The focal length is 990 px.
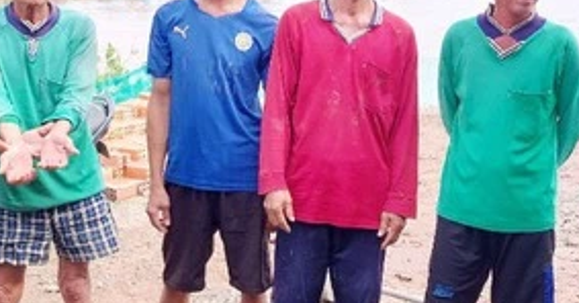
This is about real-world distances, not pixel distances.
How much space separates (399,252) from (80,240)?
11.4 feet

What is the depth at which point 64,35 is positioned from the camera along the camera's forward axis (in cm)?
370

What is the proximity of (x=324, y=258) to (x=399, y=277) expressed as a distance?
265 cm

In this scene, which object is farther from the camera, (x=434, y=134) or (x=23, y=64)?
(x=434, y=134)

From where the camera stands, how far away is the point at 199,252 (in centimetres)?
390

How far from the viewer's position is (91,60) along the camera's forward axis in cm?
377

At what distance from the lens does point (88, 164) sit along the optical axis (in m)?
3.78

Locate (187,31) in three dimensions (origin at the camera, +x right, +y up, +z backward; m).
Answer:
(-0.39, 0.45, -3.76)

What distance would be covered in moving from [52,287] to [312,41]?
3.01 meters

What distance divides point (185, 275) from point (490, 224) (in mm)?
1232

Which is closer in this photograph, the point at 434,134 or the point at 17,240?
the point at 17,240

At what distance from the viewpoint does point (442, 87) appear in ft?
12.0

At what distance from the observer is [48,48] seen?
3660 mm

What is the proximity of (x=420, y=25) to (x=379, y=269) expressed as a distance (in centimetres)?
2465

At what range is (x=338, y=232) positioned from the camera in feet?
12.2

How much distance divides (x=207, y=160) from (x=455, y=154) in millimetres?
925

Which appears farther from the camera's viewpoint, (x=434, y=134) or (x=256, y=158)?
(x=434, y=134)

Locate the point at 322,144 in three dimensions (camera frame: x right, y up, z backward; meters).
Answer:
(0.12, 0.03, -3.61)

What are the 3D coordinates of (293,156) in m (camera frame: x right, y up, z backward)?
(0.01, -0.02, -3.66)

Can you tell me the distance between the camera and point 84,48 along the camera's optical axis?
3739 millimetres

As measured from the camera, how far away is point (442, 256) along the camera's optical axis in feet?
11.7
